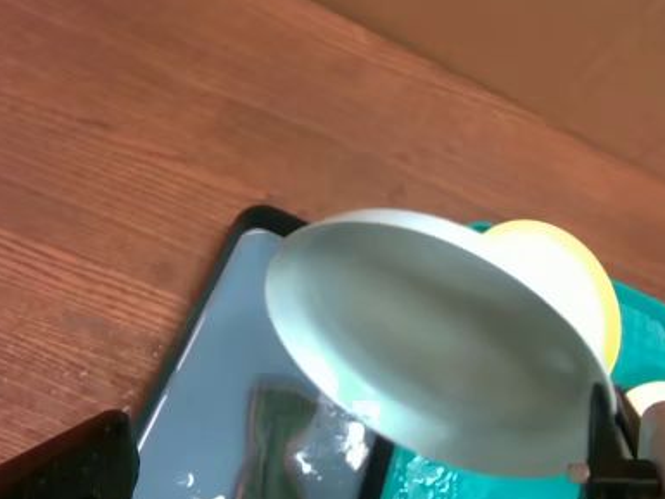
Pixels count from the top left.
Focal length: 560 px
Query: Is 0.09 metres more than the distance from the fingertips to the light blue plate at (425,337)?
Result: nope
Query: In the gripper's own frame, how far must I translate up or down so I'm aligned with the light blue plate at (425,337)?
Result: 0.108 metres down
